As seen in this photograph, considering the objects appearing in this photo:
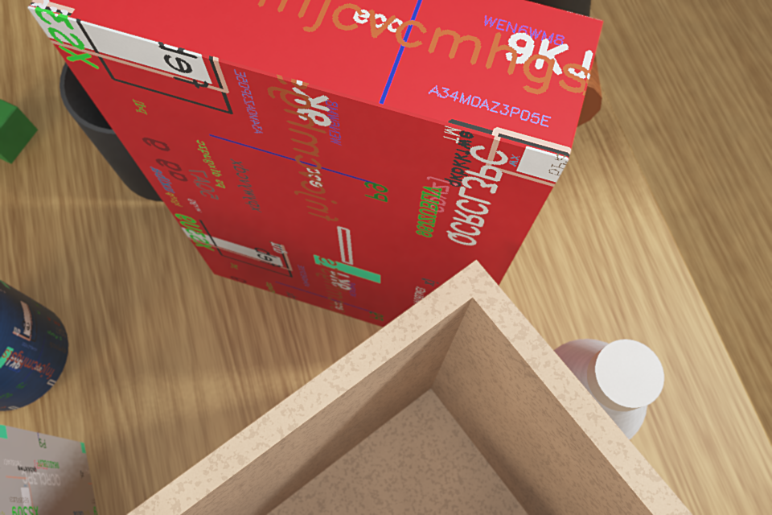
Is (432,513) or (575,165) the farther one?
(575,165)

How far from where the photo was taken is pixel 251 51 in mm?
226

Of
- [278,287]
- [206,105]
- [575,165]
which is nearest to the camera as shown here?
[206,105]

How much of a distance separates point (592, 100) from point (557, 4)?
81 millimetres

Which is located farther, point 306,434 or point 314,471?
point 314,471

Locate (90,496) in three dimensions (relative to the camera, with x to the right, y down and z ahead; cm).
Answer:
(-19.3, 15.6, 43.5)

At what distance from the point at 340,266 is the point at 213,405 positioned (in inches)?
6.14

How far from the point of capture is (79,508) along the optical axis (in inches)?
16.24

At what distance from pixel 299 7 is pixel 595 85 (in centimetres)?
21.7

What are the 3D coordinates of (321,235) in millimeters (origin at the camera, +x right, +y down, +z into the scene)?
(-34, -12, 348)

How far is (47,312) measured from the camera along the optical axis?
1.499ft

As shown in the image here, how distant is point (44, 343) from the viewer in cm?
43.6

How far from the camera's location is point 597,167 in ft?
1.750

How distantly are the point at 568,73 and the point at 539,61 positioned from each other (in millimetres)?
10

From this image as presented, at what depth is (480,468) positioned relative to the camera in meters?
0.449

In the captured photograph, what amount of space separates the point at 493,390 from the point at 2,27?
1.727ft

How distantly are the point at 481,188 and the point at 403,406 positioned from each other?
23.4 cm

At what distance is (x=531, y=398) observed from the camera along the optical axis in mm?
277

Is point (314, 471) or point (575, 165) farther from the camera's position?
point (575, 165)

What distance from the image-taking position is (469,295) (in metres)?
0.264

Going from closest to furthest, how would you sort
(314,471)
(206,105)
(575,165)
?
(206,105) < (314,471) < (575,165)

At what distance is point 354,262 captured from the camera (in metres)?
0.372

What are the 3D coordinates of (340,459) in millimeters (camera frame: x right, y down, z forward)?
(-31, 136, 449)
